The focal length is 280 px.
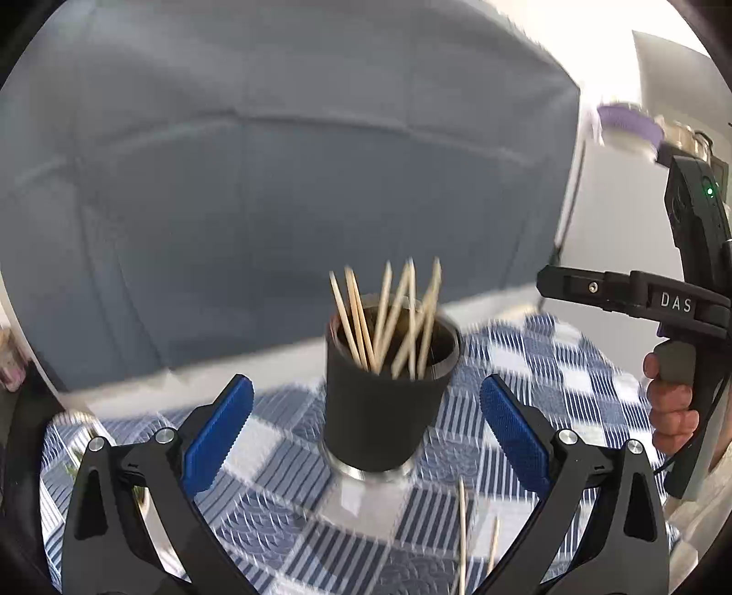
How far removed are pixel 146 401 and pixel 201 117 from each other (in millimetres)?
381

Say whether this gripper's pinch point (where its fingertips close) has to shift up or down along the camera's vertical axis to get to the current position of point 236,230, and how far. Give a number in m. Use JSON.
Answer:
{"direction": "up", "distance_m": 0.110}

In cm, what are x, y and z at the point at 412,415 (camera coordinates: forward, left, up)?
(19.3, -3.5, -8.6)

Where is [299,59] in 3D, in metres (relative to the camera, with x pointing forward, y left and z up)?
(0.212, 0.070, 0.252)

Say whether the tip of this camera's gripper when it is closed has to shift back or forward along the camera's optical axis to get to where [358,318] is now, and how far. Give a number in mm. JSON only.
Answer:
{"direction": "forward", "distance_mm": 103}

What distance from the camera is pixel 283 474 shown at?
0.786 feet

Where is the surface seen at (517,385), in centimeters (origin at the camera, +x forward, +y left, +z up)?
(37.9, -23.6, -13.5)

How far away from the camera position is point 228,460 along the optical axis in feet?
0.783

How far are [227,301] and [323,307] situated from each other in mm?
135

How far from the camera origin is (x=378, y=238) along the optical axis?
380mm

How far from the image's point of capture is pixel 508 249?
1.837 ft

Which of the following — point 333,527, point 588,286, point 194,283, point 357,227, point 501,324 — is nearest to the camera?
point 588,286

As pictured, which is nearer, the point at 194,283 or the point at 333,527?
the point at 333,527

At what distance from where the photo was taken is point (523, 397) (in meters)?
0.360

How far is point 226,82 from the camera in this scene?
19.2 centimetres

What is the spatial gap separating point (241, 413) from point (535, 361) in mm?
492

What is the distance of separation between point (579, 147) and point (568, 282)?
30.76 inches

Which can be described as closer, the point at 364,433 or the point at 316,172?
the point at 364,433

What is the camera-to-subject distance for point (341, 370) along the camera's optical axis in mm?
187

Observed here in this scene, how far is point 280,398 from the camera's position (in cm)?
32.6

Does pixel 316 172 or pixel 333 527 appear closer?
pixel 333 527

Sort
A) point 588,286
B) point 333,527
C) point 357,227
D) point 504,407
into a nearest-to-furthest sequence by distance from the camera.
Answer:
point 504,407 < point 588,286 < point 333,527 < point 357,227

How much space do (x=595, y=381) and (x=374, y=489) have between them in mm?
453

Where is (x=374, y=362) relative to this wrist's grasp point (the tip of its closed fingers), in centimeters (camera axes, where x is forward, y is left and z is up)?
(10.8, -0.8, -2.0)

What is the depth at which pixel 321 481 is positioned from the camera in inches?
9.44

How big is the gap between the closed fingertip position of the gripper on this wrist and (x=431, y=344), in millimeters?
126

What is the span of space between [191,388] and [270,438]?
6.52 inches
